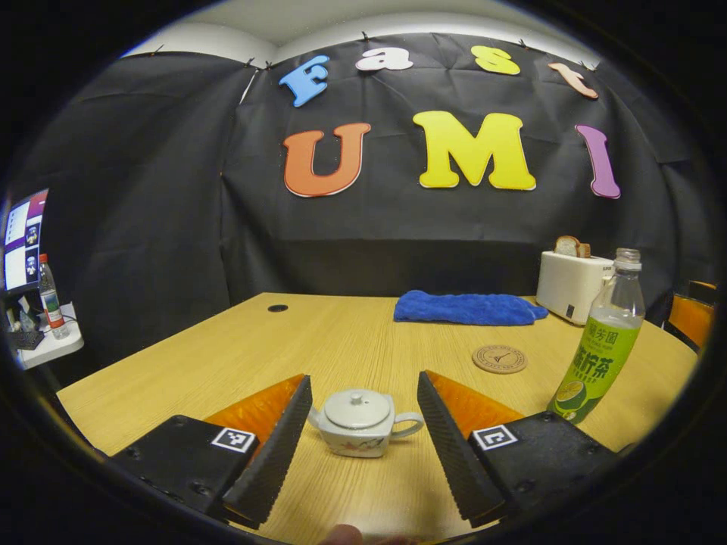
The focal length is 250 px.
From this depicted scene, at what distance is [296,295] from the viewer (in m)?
0.78

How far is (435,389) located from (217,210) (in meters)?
0.99

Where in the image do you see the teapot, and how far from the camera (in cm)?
(363, 424), 14.1 cm

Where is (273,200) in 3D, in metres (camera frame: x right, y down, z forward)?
(-0.316, -0.291, 0.779)

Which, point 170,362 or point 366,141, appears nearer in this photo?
point 170,362

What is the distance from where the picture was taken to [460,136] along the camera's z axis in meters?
0.57

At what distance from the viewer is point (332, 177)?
72.1 centimetres

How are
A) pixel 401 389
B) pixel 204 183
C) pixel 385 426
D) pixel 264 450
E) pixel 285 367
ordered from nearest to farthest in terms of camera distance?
1. pixel 264 450
2. pixel 385 426
3. pixel 401 389
4. pixel 285 367
5. pixel 204 183

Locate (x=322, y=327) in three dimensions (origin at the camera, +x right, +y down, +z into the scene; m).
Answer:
(-0.087, 0.133, 0.500)

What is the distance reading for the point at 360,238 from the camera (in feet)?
2.32

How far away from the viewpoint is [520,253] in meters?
0.58

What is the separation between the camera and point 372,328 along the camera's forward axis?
0.49 metres

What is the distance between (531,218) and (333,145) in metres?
0.67

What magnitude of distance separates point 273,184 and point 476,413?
0.90 meters

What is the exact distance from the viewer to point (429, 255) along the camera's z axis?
2.162ft

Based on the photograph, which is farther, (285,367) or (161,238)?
(161,238)

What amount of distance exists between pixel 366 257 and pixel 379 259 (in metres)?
0.04

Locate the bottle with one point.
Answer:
[601,348]

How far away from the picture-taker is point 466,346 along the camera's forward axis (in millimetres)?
373
